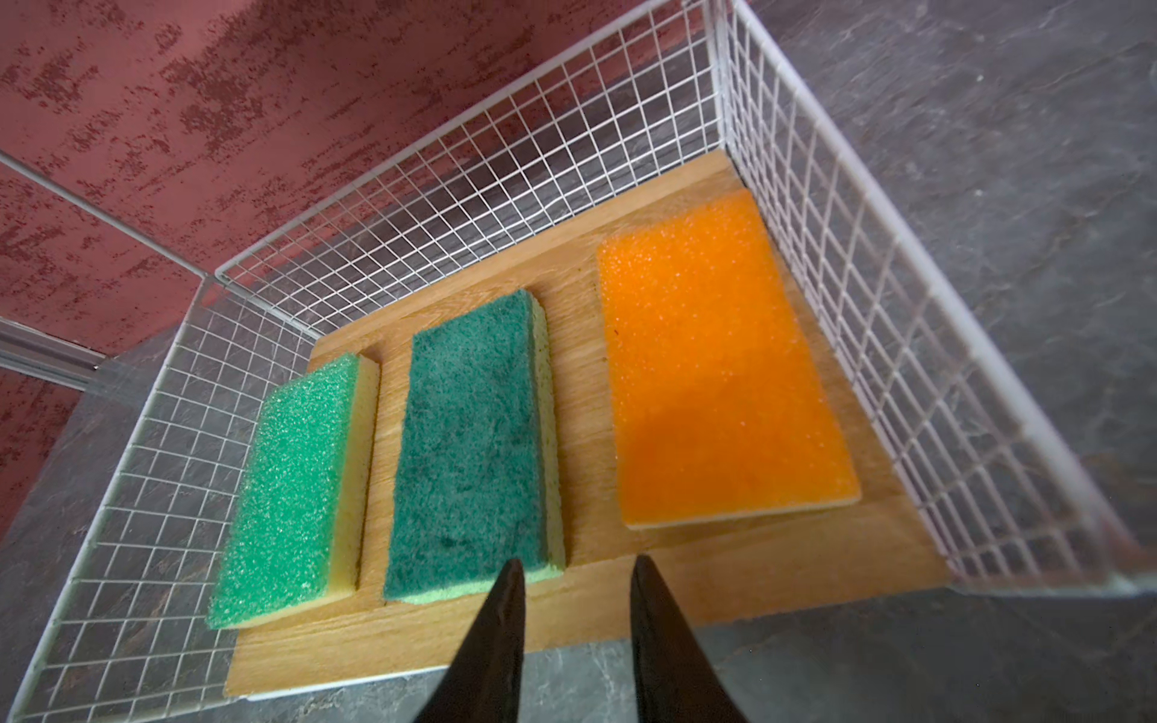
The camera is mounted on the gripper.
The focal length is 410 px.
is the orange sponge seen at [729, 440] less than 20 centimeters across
yep
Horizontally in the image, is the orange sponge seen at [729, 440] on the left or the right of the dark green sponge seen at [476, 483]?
right
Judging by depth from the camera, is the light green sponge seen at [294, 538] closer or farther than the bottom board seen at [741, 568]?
farther
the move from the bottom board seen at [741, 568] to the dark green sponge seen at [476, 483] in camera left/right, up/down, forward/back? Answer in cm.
left: 9.0 centimeters / up: 1.6 centimeters / forward: 2.9 centimeters
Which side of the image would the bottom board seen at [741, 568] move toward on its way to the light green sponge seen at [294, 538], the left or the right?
left
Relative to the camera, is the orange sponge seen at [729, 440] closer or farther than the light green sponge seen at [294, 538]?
closer
